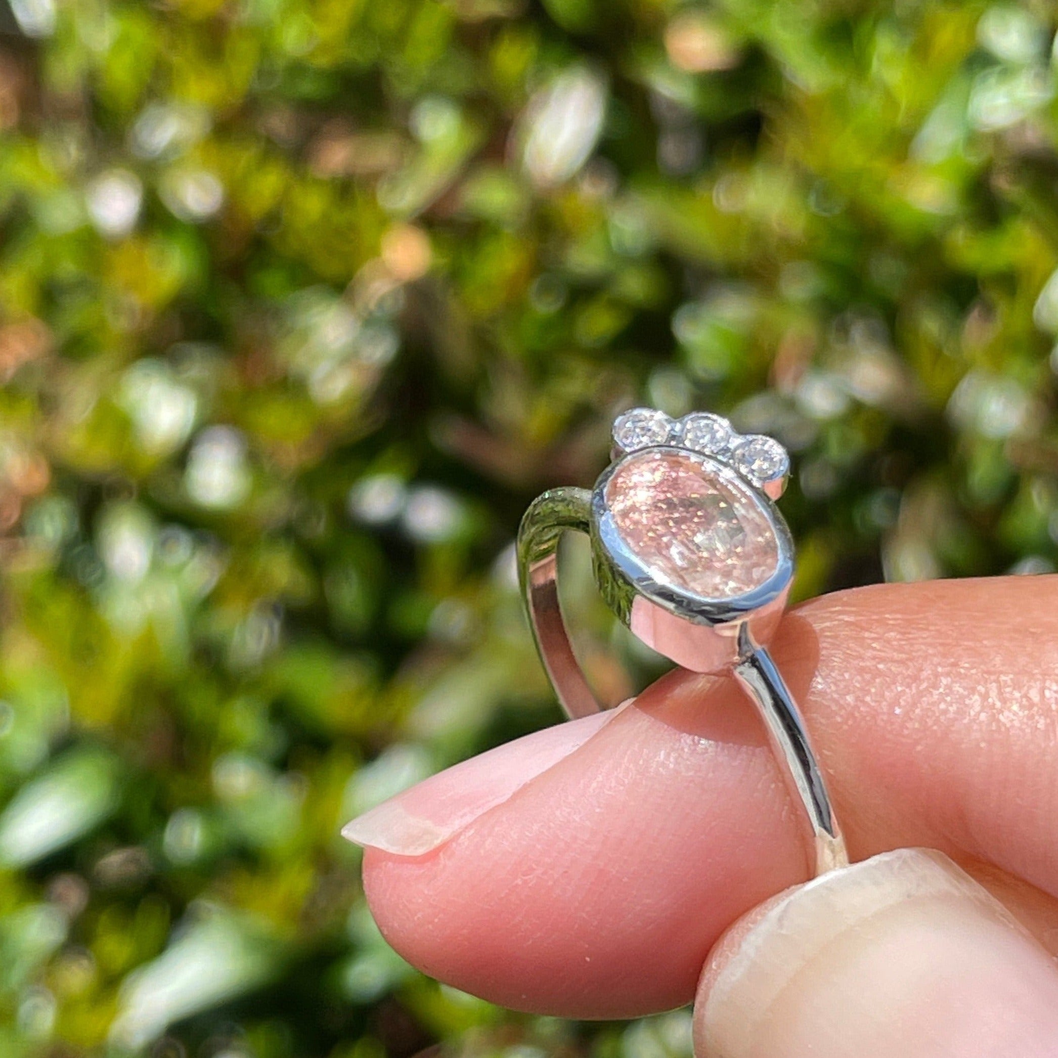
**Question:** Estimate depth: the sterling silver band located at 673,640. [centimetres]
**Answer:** ~7.9 cm

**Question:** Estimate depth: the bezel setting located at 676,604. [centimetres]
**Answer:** ~7.7 cm

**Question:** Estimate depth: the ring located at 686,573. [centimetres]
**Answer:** ~7.9 cm

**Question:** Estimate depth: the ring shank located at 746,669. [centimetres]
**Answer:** ~7.9 cm

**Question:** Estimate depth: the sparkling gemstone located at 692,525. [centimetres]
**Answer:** ~8.1 cm

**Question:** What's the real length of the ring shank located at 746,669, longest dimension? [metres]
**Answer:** ~0.022 m

